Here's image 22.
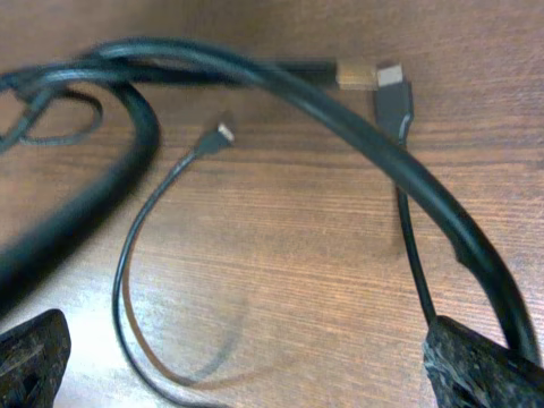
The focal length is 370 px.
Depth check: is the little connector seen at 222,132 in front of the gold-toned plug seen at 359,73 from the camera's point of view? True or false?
false

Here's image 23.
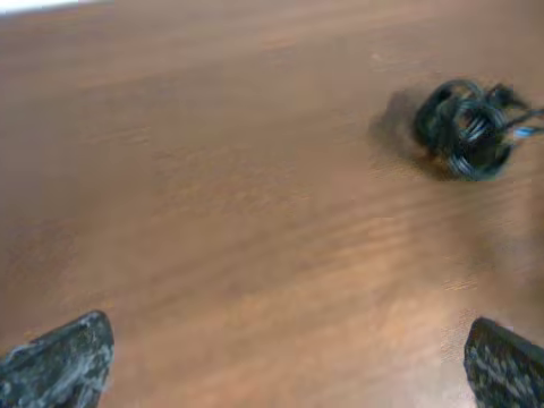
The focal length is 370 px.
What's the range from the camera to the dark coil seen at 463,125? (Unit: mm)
roughly 351mm

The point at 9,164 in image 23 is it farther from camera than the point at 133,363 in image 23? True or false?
true

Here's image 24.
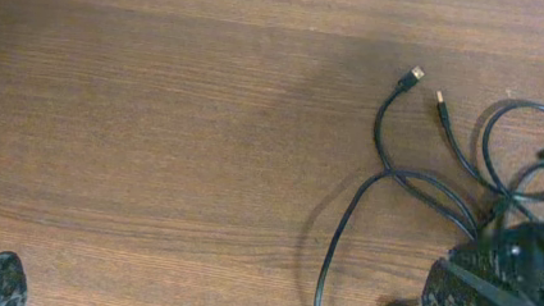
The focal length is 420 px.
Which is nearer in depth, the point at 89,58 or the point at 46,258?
the point at 46,258

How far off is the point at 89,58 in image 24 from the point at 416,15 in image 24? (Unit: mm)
roughly 401mm

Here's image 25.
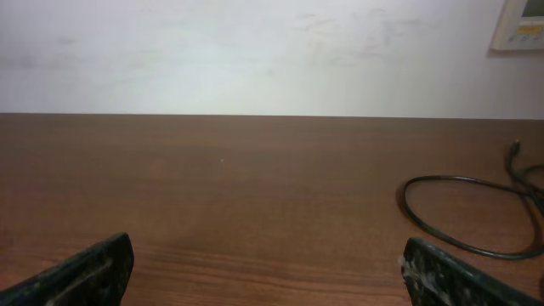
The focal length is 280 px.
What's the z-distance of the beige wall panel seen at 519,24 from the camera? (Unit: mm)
roughly 481mm

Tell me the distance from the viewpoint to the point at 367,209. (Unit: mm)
roughly 357mm

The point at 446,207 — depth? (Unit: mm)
roughly 354mm

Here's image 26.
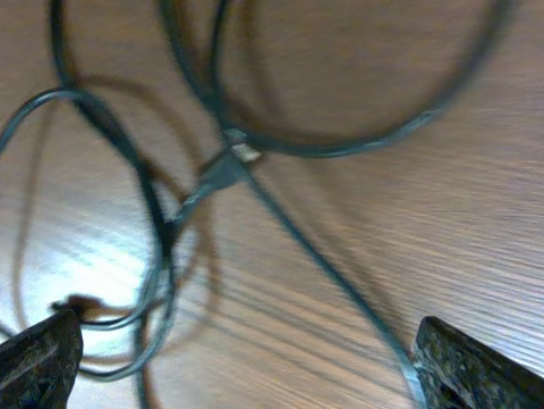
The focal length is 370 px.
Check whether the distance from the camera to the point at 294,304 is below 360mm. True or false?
true

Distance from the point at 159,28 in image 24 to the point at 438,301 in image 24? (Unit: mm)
roughly 464mm

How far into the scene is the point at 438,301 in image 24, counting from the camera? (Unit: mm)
roughly 97mm

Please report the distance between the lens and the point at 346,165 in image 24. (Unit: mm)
roughly 459mm

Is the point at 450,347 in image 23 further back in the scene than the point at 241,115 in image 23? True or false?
false

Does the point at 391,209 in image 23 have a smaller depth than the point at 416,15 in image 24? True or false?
true

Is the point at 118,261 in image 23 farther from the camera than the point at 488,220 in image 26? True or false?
true

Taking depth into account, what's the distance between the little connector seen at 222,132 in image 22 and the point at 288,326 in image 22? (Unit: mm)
roughly 146mm

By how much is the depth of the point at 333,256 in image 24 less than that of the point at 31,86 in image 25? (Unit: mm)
243mm

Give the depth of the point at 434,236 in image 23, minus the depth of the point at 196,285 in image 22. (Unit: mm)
71mm

